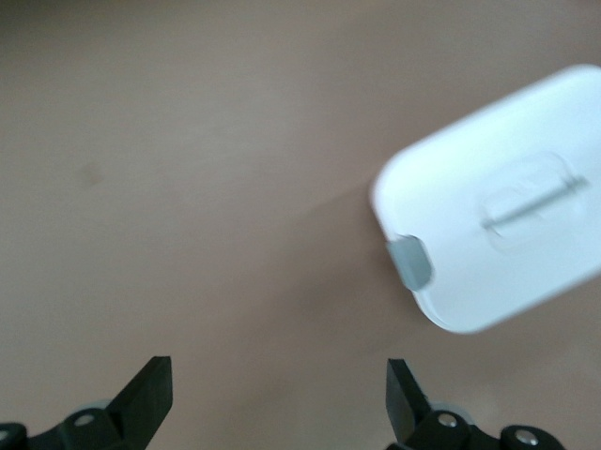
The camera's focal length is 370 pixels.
Tell me the distance from the viewpoint to the box at (507, 216).
0.429 m
How far do the fingertips need to slide left or right to match up with the box at (507, 216)?
Right 0.252 m
On the wrist camera, does the arm need to shift up or down to be pointed dead at the box at (507, 216)?
Up
